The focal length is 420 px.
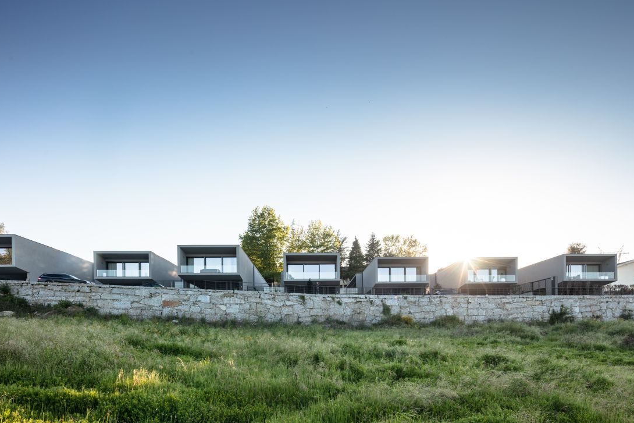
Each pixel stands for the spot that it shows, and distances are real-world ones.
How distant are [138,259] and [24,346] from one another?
1234 inches

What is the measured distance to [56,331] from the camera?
1332 cm

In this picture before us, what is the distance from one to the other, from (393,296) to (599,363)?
17.6m

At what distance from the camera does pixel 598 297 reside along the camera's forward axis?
1278 inches

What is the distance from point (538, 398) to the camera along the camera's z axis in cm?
866

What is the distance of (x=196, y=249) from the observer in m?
38.7

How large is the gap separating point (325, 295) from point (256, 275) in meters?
22.2

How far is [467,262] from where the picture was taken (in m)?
44.7

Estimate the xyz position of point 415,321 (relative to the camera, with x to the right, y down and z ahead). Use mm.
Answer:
(7163, 8054, 30493)

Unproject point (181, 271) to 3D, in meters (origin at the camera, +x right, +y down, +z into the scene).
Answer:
(-12.03, 5.36, 37.40)

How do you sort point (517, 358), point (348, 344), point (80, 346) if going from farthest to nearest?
point (348, 344)
point (517, 358)
point (80, 346)

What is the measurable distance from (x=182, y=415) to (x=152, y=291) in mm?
19805

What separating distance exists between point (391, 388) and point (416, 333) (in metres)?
14.9

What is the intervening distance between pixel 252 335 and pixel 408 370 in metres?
10.2

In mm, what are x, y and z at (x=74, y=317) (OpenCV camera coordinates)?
(-12332, 5409, 21460)

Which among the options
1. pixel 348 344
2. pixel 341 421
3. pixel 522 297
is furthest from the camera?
pixel 522 297

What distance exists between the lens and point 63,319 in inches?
795

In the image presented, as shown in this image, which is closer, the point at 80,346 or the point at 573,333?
the point at 80,346

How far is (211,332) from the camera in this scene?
19956mm

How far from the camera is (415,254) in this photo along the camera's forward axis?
6746 cm

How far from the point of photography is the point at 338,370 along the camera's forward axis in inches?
456

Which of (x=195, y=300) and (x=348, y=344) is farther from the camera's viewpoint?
(x=195, y=300)

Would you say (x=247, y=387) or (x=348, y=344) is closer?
(x=247, y=387)
